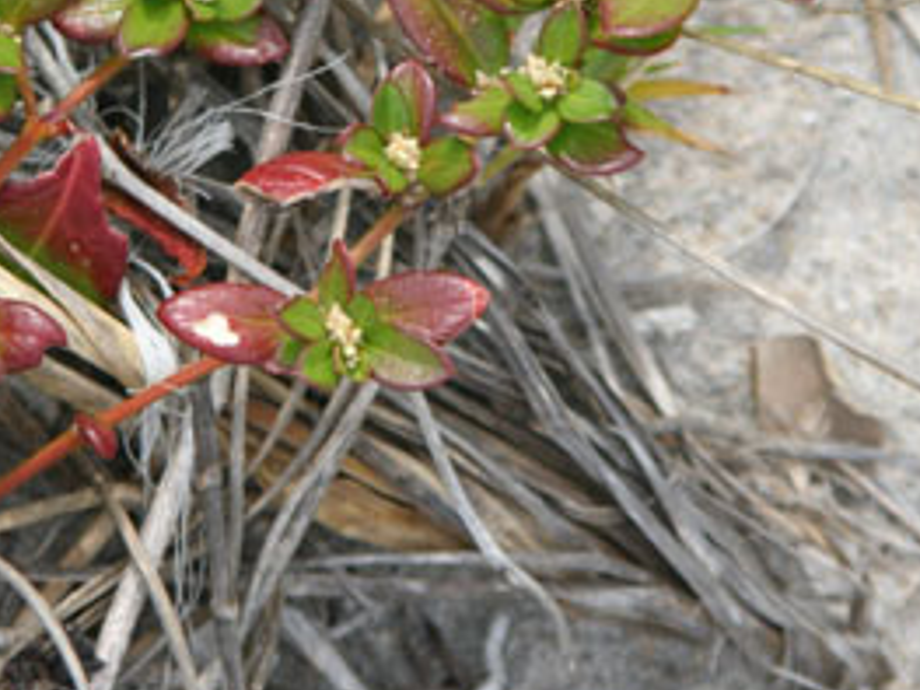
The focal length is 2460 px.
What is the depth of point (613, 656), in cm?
42.3
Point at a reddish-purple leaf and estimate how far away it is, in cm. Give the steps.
Pixel: (64, 222)
Opposite edges: (36, 176), (113, 295)
Apparent size = √((113 − 36)² + (295 − 176)²) = 142 px
True size ≈ 2.1 cm
Distance = focal length × true size ÷ apparent size = 2460 × 2.1 ÷ 142 = 36.4 cm
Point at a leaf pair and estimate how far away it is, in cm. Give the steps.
Pixel: (334, 323)
Opposite edges: (166, 323), (480, 313)
Apparent size = √((480 − 166)² + (323 − 313)²) = 314 px
True size ≈ 4.6 cm
Distance = focal length × true size ÷ apparent size = 2460 × 4.6 ÷ 314 = 36.0 cm
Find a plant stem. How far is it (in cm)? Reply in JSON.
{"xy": [29, 141], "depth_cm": 36.4}
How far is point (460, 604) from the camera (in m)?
0.423
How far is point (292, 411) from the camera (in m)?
0.388
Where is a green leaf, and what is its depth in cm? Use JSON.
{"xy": [446, 19], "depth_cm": 38.0}
